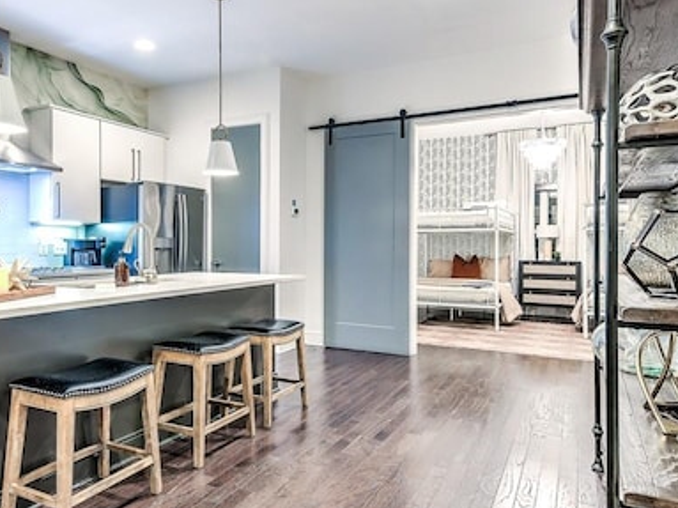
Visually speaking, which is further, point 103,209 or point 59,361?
point 103,209

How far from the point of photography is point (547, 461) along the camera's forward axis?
3.01 metres

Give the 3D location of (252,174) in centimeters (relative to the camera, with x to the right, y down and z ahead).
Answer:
(-88, -79, 556)

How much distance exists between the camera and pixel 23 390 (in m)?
1.96

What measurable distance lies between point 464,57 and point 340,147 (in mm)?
1414

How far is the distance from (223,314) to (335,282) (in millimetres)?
2478

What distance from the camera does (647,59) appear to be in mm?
2012

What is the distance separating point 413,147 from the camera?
560 cm

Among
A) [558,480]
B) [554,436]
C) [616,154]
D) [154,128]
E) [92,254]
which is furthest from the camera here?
[154,128]

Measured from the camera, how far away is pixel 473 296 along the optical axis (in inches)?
300

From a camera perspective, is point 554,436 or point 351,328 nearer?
point 554,436

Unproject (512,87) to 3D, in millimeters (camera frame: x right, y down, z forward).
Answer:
(1483, -1453, 5177)

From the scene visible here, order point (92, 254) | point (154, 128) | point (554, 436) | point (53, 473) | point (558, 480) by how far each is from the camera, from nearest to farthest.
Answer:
point (53, 473) < point (558, 480) < point (554, 436) < point (92, 254) < point (154, 128)

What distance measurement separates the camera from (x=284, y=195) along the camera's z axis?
5564mm

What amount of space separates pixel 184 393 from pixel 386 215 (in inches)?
123

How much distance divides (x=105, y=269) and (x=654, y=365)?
13.3 feet

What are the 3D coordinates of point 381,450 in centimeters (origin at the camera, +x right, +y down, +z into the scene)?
(21, 105, 305)

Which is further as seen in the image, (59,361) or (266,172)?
(266,172)

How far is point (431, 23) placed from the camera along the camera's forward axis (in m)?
4.57

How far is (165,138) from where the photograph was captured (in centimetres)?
586

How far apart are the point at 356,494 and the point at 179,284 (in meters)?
1.40

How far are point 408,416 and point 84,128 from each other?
3.68 m

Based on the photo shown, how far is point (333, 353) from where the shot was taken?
5679 millimetres
